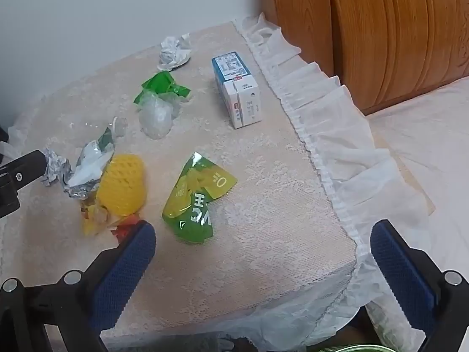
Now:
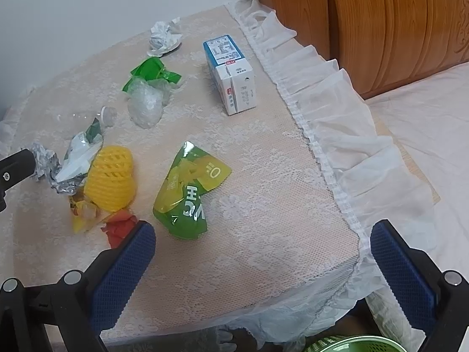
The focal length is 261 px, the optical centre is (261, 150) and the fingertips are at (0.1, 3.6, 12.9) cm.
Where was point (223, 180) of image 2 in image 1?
[229, 189]
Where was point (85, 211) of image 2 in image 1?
[96, 215]
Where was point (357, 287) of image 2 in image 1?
[356, 294]
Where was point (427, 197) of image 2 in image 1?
[422, 206]
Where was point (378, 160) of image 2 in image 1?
[376, 171]
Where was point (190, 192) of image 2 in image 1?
[197, 199]
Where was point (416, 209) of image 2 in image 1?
[412, 218]
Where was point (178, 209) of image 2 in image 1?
[186, 215]
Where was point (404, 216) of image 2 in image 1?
[401, 224]
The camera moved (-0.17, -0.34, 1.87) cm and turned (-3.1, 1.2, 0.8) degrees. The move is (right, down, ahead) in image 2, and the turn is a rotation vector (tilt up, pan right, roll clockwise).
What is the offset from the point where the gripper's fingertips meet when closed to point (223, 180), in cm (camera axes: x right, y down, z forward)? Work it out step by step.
Same point in image 1: (229, 189)
Lens distortion: small
With the camera's turn undone = (229, 189) rotated by (3.1, -1.2, -0.8) degrees = (224, 175)
Parallax in y = 175 - 180 = -5 px, too small to triangulate
Depth ≈ 28.8 cm
Right of the camera = (x - centre x) · depth / focal length = (223 - 261) · 28.8 / 261 = -4.2 cm
Down from the camera = (y - centre y) · depth / focal length = (180 - 150) · 28.8 / 261 = 3.3 cm
From the fingertips = (right, down, depth) - fingertips = (-4.2, 3.3, 28.8) - (0.1, 3.6, 12.9) = (-4.3, -0.3, 15.9) cm
Between the fingers? no
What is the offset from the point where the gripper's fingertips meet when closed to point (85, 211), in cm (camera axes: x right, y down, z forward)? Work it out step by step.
Same point in image 1: (96, 215)
Lens distortion: too large to triangulate
Depth ≈ 23.9 cm
Right of the camera ≈ -19.8 cm
Down from the camera ≈ 6.9 cm
From the fingertips = (right, down, depth) - fingertips = (-19.8, 6.9, 23.9) - (0.1, 3.6, 12.9) = (-19.9, 3.3, 11.0) cm
Between the fingers? no
